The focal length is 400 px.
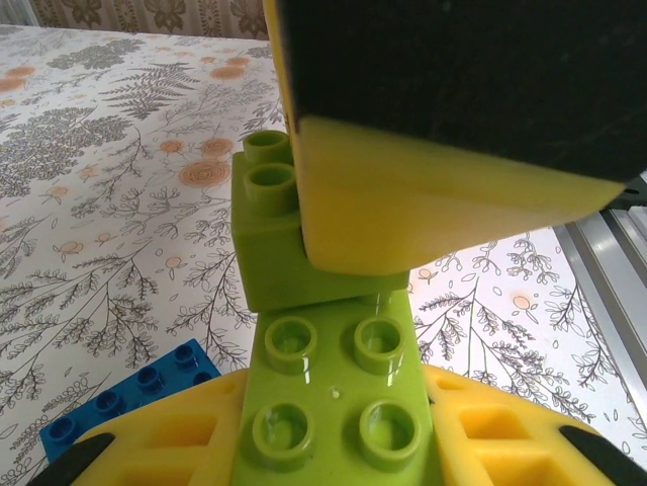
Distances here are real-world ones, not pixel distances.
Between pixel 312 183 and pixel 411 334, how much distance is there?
0.148ft

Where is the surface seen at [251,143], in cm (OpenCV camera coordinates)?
(-1.5, -2.0, 7.8)

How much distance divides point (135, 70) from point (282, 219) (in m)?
0.503

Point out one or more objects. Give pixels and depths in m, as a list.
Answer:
- square brick (284, 238): 0.064 m
- oblong green lego brick (329, 389): 0.067 m

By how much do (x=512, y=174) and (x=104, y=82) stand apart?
1.672 feet

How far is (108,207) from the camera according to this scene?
27.3 centimetres

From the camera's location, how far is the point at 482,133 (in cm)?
3.4

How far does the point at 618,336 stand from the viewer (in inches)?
8.01

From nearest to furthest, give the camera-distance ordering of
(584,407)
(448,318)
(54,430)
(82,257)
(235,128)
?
(54,430)
(584,407)
(448,318)
(82,257)
(235,128)

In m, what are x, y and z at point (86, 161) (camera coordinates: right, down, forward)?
(-0.195, -0.066, 0.316)

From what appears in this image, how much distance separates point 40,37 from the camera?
1.795 feet

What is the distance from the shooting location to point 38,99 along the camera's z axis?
0.401 metres

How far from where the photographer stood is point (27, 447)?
158 mm

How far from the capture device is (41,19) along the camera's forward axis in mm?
655

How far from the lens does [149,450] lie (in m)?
0.058

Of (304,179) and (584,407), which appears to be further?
(584,407)

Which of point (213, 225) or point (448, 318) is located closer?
point (448, 318)
